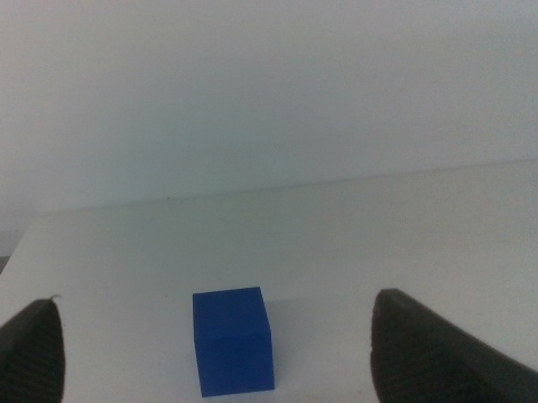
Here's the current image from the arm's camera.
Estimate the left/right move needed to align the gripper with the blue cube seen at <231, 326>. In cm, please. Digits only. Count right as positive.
+1.5

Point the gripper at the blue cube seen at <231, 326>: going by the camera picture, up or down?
down

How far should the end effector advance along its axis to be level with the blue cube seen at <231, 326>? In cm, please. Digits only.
17.3

